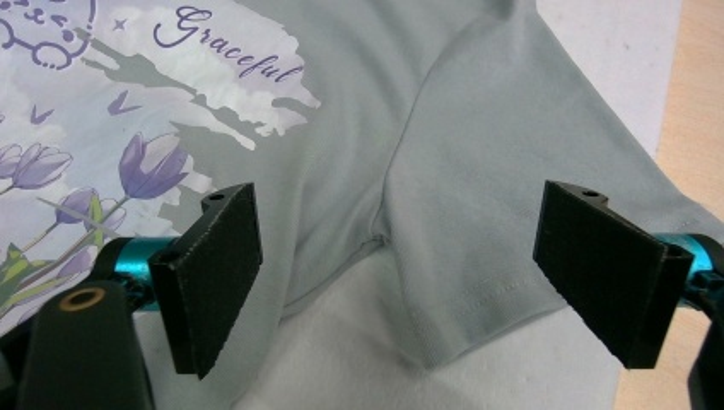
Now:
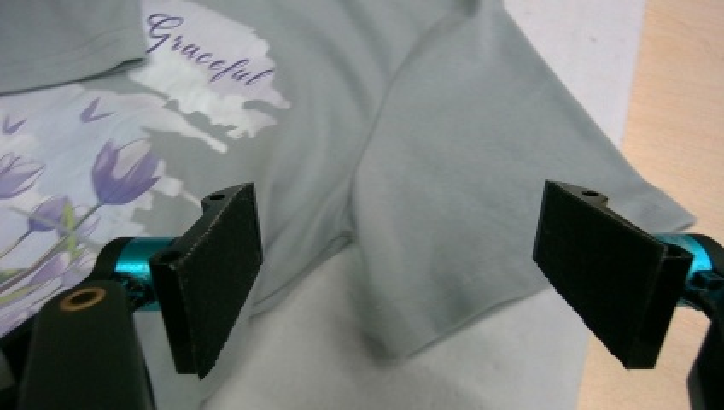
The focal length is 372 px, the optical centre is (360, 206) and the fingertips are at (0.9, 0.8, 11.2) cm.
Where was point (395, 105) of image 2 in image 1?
[426, 107]
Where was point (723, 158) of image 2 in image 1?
out of view
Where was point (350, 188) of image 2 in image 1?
[383, 191]
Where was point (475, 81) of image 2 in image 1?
[507, 85]
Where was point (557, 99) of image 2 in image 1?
[590, 107]
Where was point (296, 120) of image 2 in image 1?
[326, 119]
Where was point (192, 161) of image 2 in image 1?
[220, 157]
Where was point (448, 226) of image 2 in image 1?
[480, 233]
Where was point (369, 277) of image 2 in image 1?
[404, 283]
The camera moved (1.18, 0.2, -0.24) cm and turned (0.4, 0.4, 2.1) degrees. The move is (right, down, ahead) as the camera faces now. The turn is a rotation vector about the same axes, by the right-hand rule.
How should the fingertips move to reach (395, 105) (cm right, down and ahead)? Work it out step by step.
Same point in image 1: (426, 107)
Lens distortion: small
Corrected for the turn = (426, 107) rotated by (-0.4, -0.4, -2.1) degrees = (420, 108)
Parallax in x = 420 - 395 = 25 px
Pixels from centre = 420 - 360 = 60 px
Depth = (focal length · move right - pixels from centre · move ahead) / parallax = (372 · 1.18 - 60 · (-0.24)) / 25 = (438.96 - (-14.4)) / 25 = 453.36 / 25 = 18.1 cm
Right of the camera = (x - centre x) · depth / focal length = (395 - 360) · 18.1 / 372 = 1.7 cm
Down from the camera = (y - centre y) · depth / focal length = (105 - 206) · 18.1 / 372 = -4.9 cm
Offset = (right, down, depth) - fingertips = (1.7, -4.9, 18.1) - (0.9, 0.8, 11.2) = (0.8, -5.7, 6.9) cm
Would closing now pinch that exact spot? no
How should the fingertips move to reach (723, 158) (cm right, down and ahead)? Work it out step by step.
Same point in image 1: out of view, so can't triangulate
Estimated depth ≈ 19.4 cm
Right of the camera ≈ 19.1 cm
Down from the camera ≈ -2.5 cm
Offset = (right, down, depth) - fingertips = (19.1, -2.5, 19.4) - (0.9, 0.8, 11.2) = (18.2, -3.3, 8.2) cm
Would closing now pinch that exact spot? no
